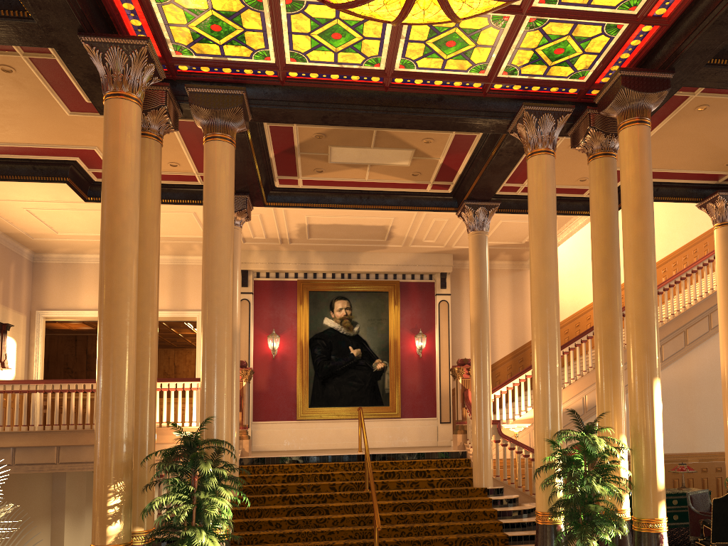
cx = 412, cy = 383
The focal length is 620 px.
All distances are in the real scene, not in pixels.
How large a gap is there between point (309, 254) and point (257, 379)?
3.25 meters

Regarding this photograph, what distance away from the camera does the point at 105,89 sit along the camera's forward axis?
20.4 ft

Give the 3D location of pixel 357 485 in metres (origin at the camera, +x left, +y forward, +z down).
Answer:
(0.90, 10.44, 1.72)

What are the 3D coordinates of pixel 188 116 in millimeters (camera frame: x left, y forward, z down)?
(2842, 7692, -3312)

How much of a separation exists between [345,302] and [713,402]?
867 cm

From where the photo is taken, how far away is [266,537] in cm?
905

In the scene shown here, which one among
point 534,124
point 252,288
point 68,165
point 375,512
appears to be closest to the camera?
point 534,124

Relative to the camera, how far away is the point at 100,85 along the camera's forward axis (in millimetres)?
6962

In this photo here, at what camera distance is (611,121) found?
25.3 feet

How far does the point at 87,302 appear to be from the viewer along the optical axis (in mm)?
14732

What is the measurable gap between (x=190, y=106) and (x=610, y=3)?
4635 mm

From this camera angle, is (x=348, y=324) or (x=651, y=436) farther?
(x=348, y=324)

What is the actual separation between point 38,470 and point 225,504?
6875 millimetres

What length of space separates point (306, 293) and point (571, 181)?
7081mm

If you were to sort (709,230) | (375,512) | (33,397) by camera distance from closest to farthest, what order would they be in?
(375,512)
(33,397)
(709,230)

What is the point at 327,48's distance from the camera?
6856mm

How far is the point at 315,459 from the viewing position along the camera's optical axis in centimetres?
1122

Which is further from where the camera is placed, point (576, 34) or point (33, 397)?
point (33, 397)

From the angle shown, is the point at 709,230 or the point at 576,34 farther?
the point at 709,230

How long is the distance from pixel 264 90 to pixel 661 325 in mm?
8930

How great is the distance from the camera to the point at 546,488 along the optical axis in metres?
7.41

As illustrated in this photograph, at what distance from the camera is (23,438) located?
35.3ft

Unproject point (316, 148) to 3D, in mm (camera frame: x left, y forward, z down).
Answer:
(1507, 9318, -3531)
